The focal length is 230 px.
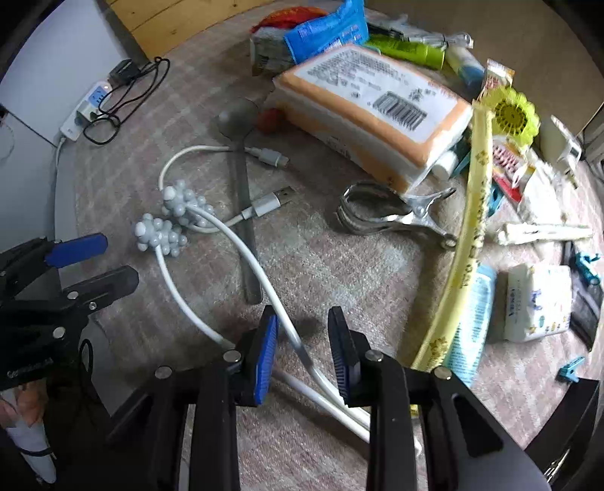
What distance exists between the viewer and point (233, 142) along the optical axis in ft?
0.58

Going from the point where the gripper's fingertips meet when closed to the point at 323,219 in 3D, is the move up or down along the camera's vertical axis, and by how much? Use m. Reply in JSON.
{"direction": "up", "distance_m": 0.058}

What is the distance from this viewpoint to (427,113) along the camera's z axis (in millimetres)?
114

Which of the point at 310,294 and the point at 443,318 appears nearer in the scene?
the point at 443,318

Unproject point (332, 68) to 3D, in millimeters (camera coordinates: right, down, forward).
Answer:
(21, -129, 125)

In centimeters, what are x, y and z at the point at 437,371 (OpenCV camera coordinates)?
(5.0, 4.4, 6.7)

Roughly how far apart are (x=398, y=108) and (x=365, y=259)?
0.10m

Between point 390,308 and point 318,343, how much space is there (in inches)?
1.96

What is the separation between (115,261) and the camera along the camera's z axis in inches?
6.57

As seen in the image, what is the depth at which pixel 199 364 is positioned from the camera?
0.14m

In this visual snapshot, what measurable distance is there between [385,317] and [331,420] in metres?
0.08

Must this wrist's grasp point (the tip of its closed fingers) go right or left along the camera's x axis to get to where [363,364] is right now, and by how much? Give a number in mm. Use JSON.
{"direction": "right", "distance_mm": 22}

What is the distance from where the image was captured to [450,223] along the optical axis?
0.14 m

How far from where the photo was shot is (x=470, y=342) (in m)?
0.12

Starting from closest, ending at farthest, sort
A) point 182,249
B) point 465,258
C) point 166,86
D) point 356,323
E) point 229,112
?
point 465,258 → point 356,323 → point 182,249 → point 229,112 → point 166,86

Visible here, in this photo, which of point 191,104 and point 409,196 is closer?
point 409,196

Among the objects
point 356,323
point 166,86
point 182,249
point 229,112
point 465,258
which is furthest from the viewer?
point 166,86

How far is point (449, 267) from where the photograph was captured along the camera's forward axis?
13.6 centimetres

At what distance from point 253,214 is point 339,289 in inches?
3.02

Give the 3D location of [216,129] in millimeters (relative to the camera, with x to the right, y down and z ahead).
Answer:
(-80, -114, 183)

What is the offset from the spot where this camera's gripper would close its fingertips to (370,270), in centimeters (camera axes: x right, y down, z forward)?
(4.1, -2.5, 1.3)

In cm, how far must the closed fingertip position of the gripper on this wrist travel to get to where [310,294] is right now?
1.8

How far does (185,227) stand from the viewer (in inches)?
6.39

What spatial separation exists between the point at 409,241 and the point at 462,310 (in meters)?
0.06

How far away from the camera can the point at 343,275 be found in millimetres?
144

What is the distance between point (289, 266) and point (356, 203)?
62 mm

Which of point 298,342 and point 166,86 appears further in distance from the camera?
point 166,86
